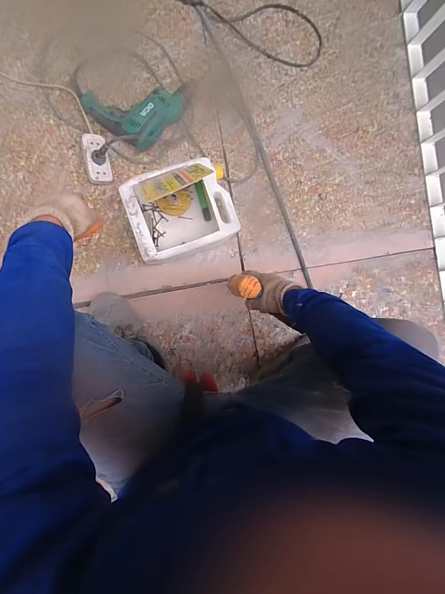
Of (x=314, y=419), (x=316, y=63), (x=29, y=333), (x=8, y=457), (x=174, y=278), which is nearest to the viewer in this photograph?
(x=8, y=457)

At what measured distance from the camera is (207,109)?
0.80 m

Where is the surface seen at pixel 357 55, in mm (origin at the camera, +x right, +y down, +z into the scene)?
(388, -695, 873)

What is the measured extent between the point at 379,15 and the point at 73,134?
3.069 feet

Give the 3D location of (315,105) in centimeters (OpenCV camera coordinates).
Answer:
(26.2, -54.1, 84.7)

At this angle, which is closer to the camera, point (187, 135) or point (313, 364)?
point (313, 364)

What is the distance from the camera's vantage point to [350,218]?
86.0 centimetres

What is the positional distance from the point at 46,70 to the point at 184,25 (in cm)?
38.2

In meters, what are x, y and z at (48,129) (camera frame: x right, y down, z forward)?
(-0.439, -0.420, 0.723)

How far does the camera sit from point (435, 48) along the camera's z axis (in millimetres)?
834

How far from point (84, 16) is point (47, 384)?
0.96 meters

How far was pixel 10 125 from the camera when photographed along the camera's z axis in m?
0.71

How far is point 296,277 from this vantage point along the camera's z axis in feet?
2.69

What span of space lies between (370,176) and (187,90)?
1.850 feet

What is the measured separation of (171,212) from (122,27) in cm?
49.6

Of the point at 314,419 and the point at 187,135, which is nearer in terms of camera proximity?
the point at 314,419

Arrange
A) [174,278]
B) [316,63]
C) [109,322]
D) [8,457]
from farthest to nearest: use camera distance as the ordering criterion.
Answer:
1. [316,63]
2. [174,278]
3. [109,322]
4. [8,457]

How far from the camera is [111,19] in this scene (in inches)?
30.01

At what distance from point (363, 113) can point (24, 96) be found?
3.004 ft

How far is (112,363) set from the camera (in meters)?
0.40

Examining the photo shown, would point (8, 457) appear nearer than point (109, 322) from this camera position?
Yes

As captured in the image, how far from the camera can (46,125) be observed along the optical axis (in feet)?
2.37

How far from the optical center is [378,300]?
0.87m
